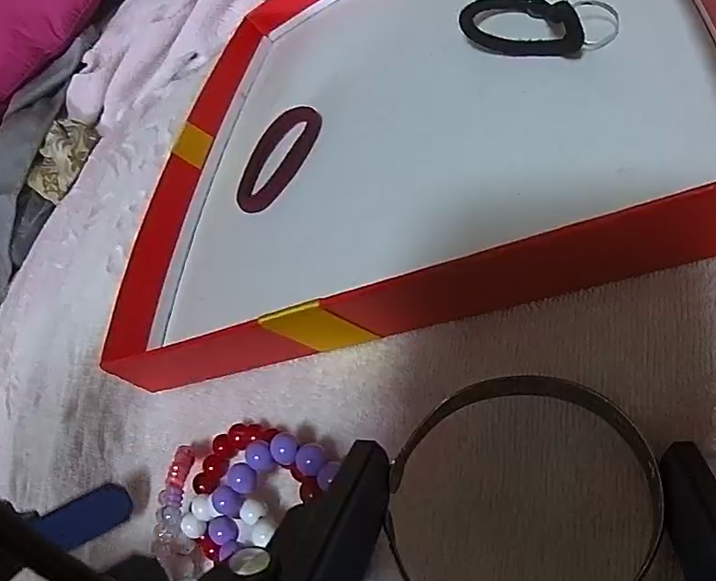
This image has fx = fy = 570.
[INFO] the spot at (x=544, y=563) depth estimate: 4in
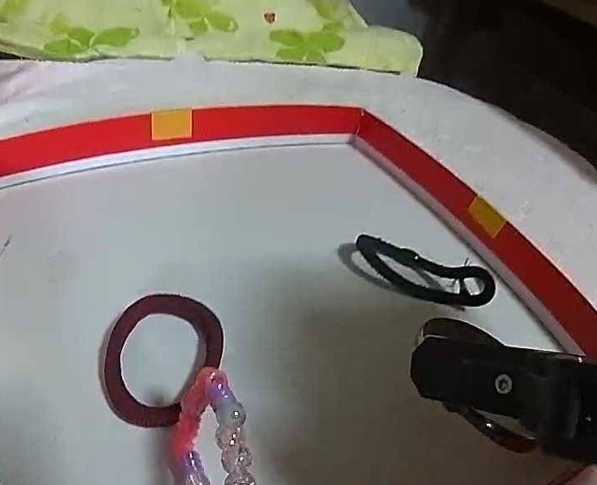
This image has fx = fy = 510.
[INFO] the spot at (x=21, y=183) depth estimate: 10in
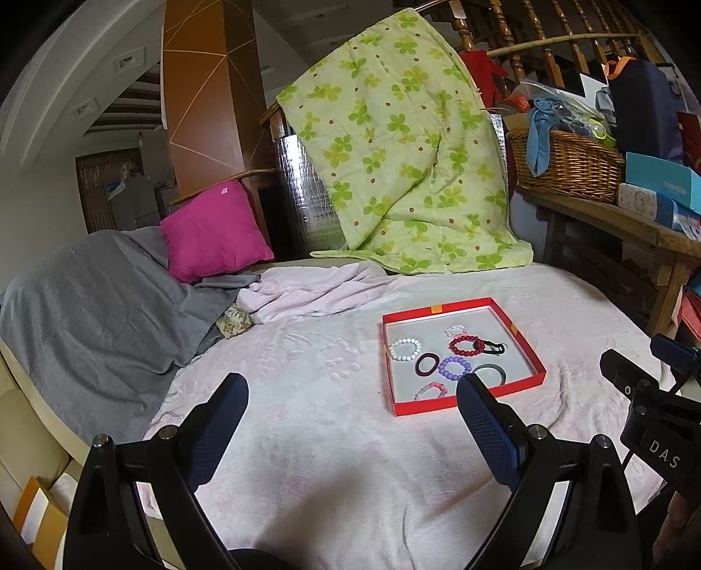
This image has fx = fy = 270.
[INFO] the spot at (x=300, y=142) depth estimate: 41in
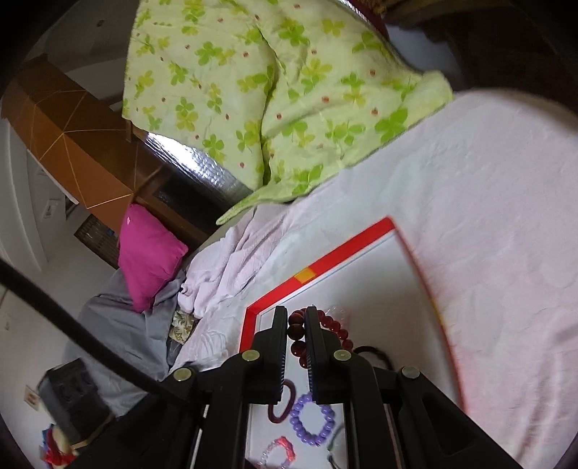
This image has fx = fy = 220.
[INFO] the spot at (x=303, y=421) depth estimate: 7in
